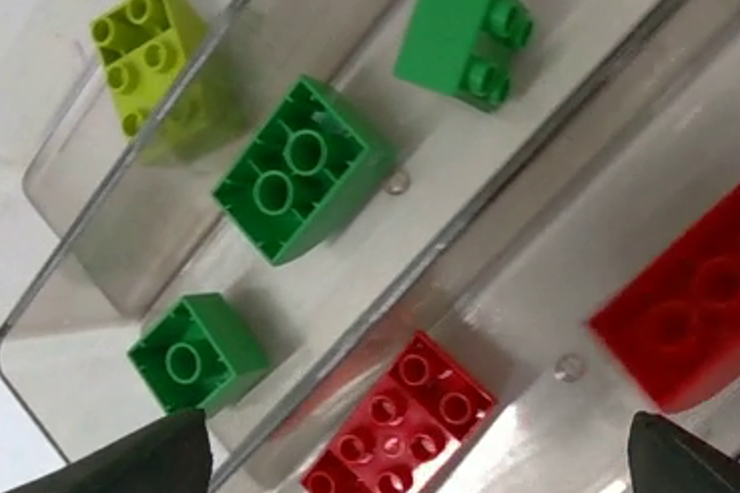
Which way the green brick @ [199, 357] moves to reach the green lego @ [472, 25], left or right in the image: right.
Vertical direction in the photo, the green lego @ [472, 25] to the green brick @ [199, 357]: down.
